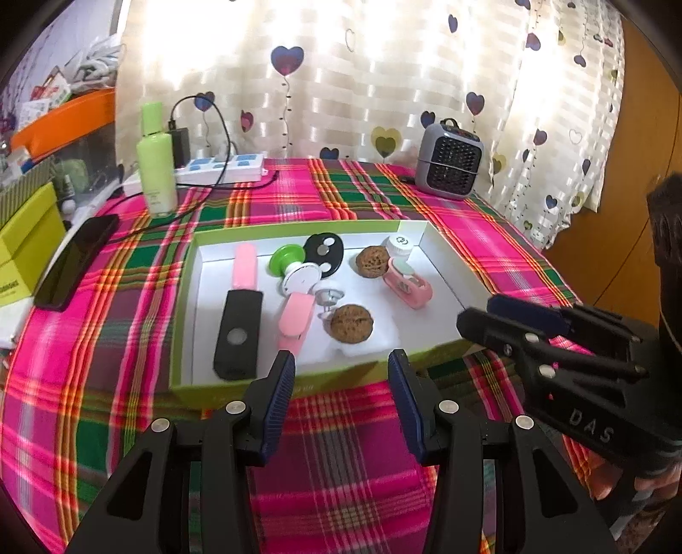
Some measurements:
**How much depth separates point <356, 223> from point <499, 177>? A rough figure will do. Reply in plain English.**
Relative to the camera, point <499, 177> is deeper than point <356, 223> by 36 cm.

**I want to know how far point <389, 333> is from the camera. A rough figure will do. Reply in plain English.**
Looking through the camera, point <389, 333> is about 20 cm away.

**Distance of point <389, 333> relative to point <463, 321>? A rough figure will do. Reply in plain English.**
Point <463, 321> and point <389, 333> are 8 cm apart.

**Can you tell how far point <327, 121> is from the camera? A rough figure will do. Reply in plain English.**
Point <327, 121> appears at a camera distance of 46 cm.

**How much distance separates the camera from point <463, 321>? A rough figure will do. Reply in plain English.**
The camera is separated from point <463, 321> by 13 cm.

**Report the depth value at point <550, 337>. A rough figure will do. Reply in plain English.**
Measured from the camera, point <550, 337> is 12 cm away.

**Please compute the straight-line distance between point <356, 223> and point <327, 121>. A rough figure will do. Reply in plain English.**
Going straight from point <356, 223> to point <327, 121> covers 35 cm.

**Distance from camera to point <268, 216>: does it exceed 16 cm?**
yes

